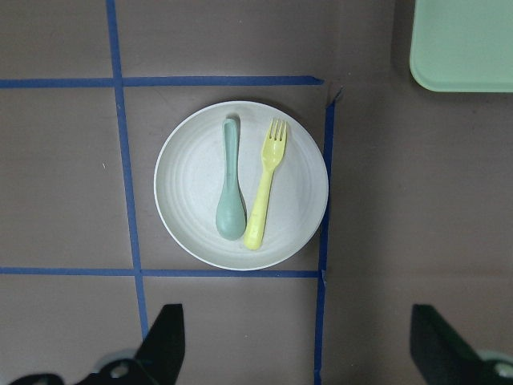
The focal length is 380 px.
Relative to the camera, the plate at column 189, row 168 sits at a depth of 0.45 m.
The width across the plate at column 189, row 168 works out to 0.20 m.
The vector from the plate at column 189, row 168 to the fork at column 273, row 148 has a length of 0.10 m.
In camera coordinates, the fork has a depth of 0.43 m.
